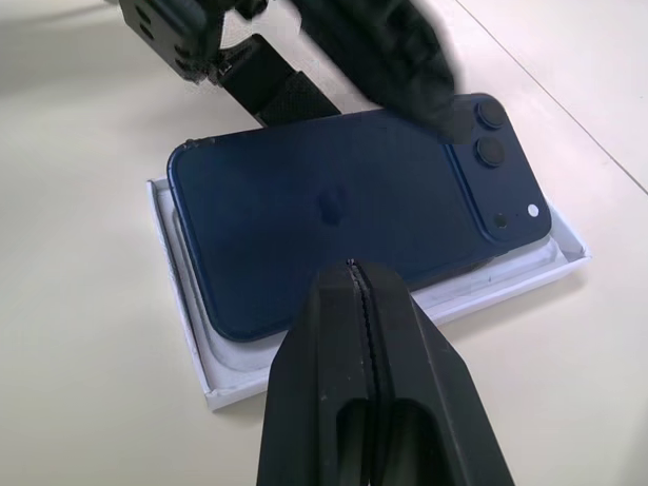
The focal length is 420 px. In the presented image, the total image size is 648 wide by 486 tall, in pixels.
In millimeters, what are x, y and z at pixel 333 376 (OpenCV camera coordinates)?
(1, 19, 60)

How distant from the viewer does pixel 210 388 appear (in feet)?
0.47

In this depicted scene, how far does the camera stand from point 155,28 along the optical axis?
0.417 feet

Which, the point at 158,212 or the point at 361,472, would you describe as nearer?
the point at 361,472

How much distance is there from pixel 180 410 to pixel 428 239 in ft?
0.37

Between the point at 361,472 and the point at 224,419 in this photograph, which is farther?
the point at 224,419

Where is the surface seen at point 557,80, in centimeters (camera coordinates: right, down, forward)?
(17.4, -12.1, 31.1)

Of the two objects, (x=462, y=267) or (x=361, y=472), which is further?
(x=462, y=267)

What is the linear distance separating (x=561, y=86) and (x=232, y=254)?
0.29 meters

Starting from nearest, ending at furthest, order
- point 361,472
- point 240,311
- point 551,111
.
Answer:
1. point 361,472
2. point 240,311
3. point 551,111

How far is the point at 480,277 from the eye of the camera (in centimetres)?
18.9

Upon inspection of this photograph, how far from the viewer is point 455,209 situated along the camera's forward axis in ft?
0.58

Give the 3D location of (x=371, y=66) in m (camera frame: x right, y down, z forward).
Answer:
(0.014, -0.051, 0.121)

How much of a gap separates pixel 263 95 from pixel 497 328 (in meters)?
0.14

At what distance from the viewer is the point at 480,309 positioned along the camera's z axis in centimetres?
19.0

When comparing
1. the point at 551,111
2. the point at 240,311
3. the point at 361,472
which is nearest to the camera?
the point at 361,472

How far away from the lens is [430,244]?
0.17 meters

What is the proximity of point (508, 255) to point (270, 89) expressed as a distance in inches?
5.14

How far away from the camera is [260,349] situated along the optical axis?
5.86 inches

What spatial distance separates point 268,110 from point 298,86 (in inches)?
0.61

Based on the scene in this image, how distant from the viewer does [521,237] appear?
0.18 m

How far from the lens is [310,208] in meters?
0.15

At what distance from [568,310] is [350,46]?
162 mm
